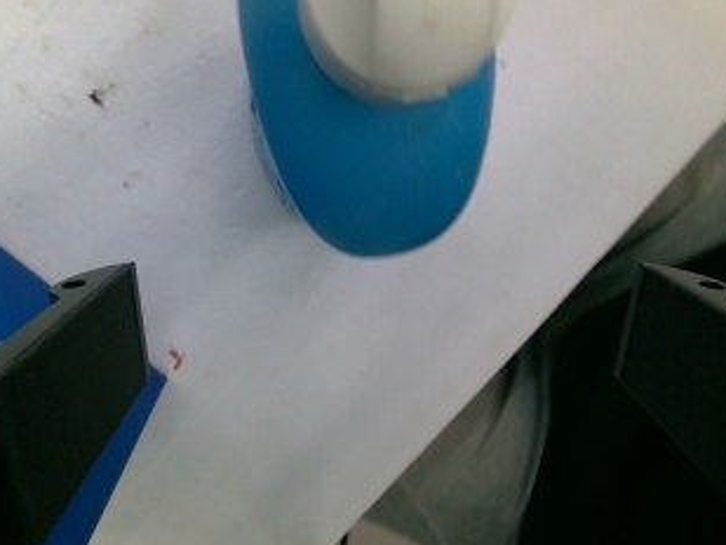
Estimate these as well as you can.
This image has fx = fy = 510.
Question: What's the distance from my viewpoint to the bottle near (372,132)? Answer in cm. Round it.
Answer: 10 centimetres

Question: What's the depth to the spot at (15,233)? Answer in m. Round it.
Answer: 0.24 metres

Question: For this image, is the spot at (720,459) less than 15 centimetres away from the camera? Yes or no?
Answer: Yes

